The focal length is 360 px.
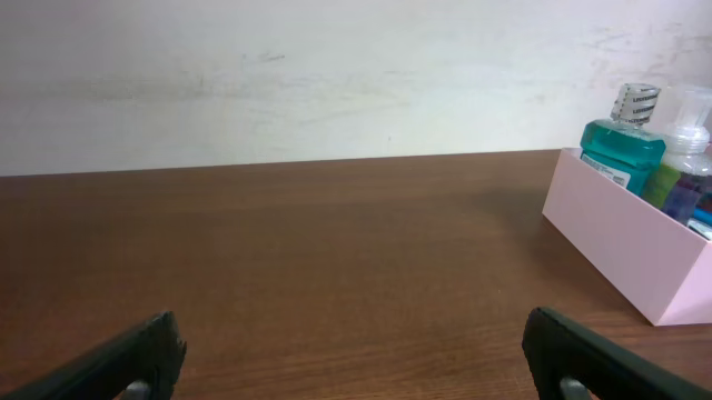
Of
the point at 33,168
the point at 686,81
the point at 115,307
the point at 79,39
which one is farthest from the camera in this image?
the point at 686,81

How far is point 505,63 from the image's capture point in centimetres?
58.7

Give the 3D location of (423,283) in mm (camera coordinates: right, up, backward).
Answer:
(66, -83, -361)

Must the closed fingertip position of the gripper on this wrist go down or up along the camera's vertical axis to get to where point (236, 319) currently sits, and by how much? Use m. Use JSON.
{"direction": "down", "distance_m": 0.072}

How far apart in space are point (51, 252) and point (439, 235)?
1.470 ft

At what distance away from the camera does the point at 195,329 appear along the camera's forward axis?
31.2 centimetres

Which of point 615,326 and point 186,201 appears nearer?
point 615,326

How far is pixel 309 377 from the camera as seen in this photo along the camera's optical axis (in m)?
0.273

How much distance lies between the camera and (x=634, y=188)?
1.191 feet

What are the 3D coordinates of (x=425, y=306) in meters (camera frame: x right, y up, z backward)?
(0.064, -0.098, -0.336)

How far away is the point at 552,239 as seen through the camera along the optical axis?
425 millimetres

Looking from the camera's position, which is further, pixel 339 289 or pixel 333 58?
pixel 333 58

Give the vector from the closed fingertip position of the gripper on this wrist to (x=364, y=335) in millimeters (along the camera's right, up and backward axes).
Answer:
(7, -80, -211)

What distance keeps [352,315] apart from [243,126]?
38.9cm

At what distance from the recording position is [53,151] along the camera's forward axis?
0.571m

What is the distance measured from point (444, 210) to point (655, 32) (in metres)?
0.487

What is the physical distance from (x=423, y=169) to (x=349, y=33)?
0.239m

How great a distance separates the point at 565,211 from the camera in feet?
1.408

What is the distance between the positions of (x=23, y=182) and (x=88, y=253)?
284 millimetres

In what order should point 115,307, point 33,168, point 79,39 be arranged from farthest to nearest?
point 33,168 → point 79,39 → point 115,307

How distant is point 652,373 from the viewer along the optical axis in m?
0.061

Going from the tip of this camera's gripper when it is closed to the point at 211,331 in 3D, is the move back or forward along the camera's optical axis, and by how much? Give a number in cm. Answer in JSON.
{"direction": "forward", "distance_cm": 21.4}

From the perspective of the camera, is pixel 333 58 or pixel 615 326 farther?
pixel 333 58

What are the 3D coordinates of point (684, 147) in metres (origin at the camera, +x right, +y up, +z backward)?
(0.338, 0.055, -0.368)

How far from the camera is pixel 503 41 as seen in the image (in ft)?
1.868

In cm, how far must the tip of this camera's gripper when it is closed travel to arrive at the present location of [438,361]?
22.0

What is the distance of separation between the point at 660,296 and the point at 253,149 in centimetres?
55.6
